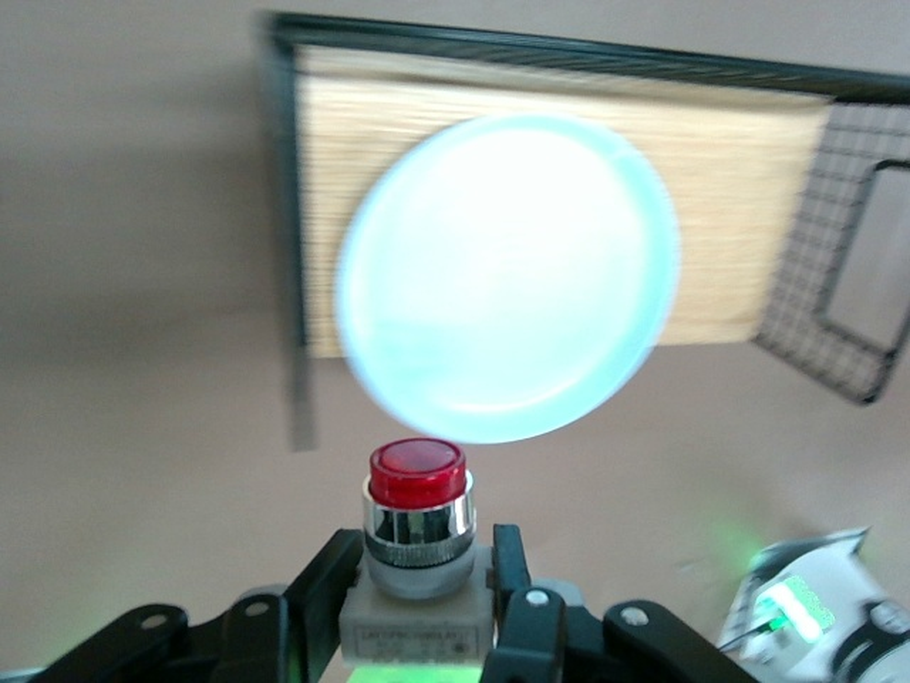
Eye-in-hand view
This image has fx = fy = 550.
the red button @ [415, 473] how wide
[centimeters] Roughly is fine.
2
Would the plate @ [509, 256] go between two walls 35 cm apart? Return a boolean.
true
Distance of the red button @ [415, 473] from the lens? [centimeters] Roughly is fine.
12
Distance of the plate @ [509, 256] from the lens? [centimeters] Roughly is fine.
30
